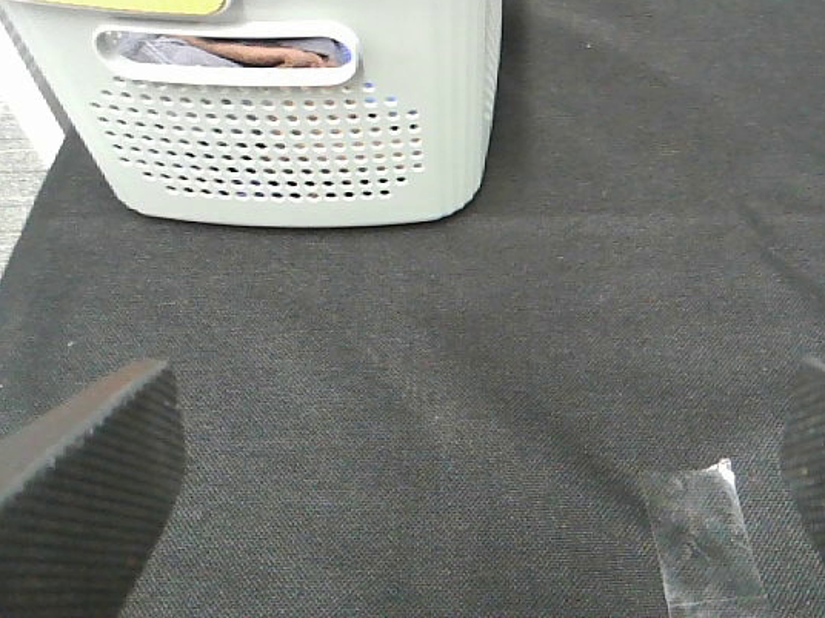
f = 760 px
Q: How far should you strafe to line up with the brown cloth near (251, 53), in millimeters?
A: left 119 millimeters
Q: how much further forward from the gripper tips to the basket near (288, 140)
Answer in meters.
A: 0.287 meters
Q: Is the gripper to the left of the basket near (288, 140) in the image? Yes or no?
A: no
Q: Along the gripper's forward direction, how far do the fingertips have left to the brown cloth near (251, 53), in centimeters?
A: 30.5 centimeters
